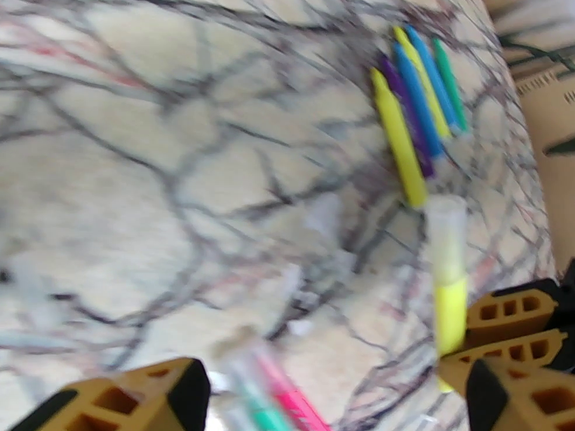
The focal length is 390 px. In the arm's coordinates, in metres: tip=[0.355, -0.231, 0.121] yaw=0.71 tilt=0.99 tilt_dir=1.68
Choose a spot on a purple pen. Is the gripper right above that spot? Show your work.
Purple pen: at (398, 88)
Where the gripper would land: (172, 329)
Gap right in the image ≈ 0.169 m
Gap up in the image ≈ 0.191 m
Image right, in the arm's axes = (cos(yaw), sin(yaw)) = (cos(0.71), sin(0.71)) = (0.758, 0.652)
Image up, in the arm's axes = (-sin(yaw), cos(yaw)) = (-0.652, 0.758)
Move = gap right × image right + gap up × image up = 0.169 × (0.758, 0.652) + 0.191 × (-0.652, 0.758) = (0.004, 0.255) m
New position = tip + move = (0.355, -0.231) + (0.004, 0.255) = (0.359, 0.024) m
Length of the move = √(0.004² + 0.255²) = 0.255 m
Lined up (within 0.02 m)? 0.255 ≥ 0.02, so no
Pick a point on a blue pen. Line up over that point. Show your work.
Blue pen: at (406, 65)
Where the gripper would land: (172, 329)
Gap right in the image ≈ 0.185 m
Gap up in the image ≈ 0.221 m
Image right, in the arm's axes = (cos(yaw), sin(yaw)) = (cos(0.71), sin(0.71)) = (0.758, 0.652)
Image up, in the arm's axes = (-sin(yaw), cos(yaw)) = (-0.652, 0.758)
Move = gap right × image right + gap up × image up = 0.185 × (0.758, 0.652) + 0.221 × (-0.652, 0.758) = (-0.004, 0.288) m
New position = tip + move = (0.355, -0.231) + (-0.004, 0.288) = (0.351, 0.057) m
Length of the move = √((-0.004)² + 0.288²) = 0.288 m
Lined up before the move (within 0.02 m)? 0.288 ≥ 0.02, so no
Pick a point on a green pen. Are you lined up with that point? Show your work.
Green pen: at (442, 61)
Where the gripper would land: (172, 329)
Gap right in the image ≈ 0.255 m
Gap up in the image ≈ 0.262 m
Image right, in the arm's axes = (cos(yaw), sin(yaw)) = (cos(0.71), sin(0.71)) = (0.758, 0.652)
Image up, in the arm's axes = (-sin(yaw), cos(yaw)) = (-0.652, 0.758)
Move = gap right × image right + gap up × image up = 0.255 × (0.758, 0.652) + 0.262 × (-0.652, 0.758) = (0.022, 0.365) m
New position = tip + move = (0.355, -0.231) + (0.022, 0.365) = (0.377, 0.134) m
Length of the move = √(0.022² + 0.365²) = 0.366 m
Lined up (within 0.02 m)? 0.366 ≥ 0.02, so no
